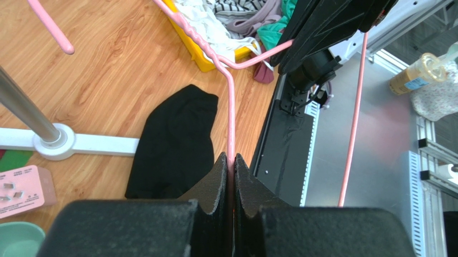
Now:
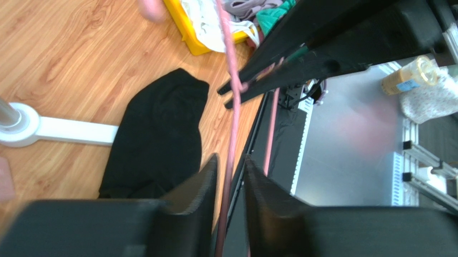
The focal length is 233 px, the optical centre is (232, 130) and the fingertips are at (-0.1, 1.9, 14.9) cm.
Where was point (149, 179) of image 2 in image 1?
[167, 183]
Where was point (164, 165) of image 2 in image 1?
[180, 171]
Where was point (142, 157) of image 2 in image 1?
[161, 165]
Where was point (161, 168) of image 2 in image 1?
[177, 173]
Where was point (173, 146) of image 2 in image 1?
[187, 153]
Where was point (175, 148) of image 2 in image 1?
[189, 155]
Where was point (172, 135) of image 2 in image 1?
[186, 144]
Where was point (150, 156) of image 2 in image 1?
[168, 163]
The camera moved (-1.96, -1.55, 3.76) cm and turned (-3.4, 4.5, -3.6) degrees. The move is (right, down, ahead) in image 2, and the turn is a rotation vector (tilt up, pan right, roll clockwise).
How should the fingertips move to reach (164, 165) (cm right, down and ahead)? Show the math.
In image 1: (180, 171)
Lens distortion: small, but there's too little parallax to triangulate reliably
Depth ≈ 37.6 cm
Right of the camera = (x - centre x) · depth / focal length = (164 - 232) · 37.6 / 233 = -11.0 cm
Down from the camera = (y - centre y) · depth / focal length = (165 - 130) · 37.6 / 233 = 5.6 cm
From the fingertips = (right, down, depth) - fingertips = (-11.0, 5.6, 37.6) - (-0.1, 1.9, 14.9) = (-10.9, 3.7, 22.7) cm
If I closed now, would that point be between the fingertips? no
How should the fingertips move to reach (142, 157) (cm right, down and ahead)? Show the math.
In image 1: (161, 165)
Lens distortion: small, but there's too little parallax to triangulate reliably
Depth ≈ 37.2 cm
Right of the camera = (x - centre x) · depth / focal length = (142 - 232) · 37.2 / 233 = -14.4 cm
Down from the camera = (y - centre y) · depth / focal length = (157 - 130) · 37.2 / 233 = 4.3 cm
From the fingertips = (right, down, depth) - fingertips = (-14.4, 4.3, 37.2) - (-0.1, 1.9, 14.9) = (-14.3, 2.4, 22.3) cm
If I closed now, would that point be between the fingertips? no
